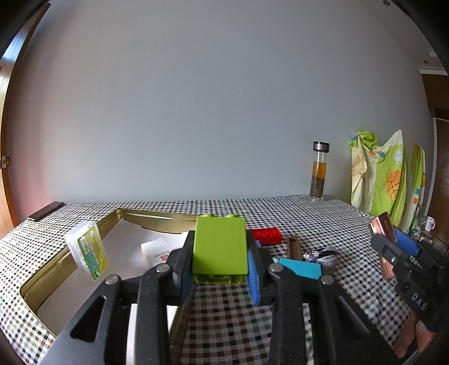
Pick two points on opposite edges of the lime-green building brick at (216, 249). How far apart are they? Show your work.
Real size ≈ 3.2 cm
Opposite edges: (192, 249), (247, 249)
Size in the image = 247 - 192 = 55 px
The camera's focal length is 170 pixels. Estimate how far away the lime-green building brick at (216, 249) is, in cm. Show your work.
Distance from the camera = focal length · real size / size in the image = 170 · 3.2 / 55 = 9.9 cm
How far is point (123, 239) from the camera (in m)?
0.279
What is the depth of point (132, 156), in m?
0.482
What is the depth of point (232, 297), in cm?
18.9
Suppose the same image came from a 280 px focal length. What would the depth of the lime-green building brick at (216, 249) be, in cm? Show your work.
Distance from the camera = focal length · real size / size in the image = 280 · 3.2 / 55 = 16.3 cm
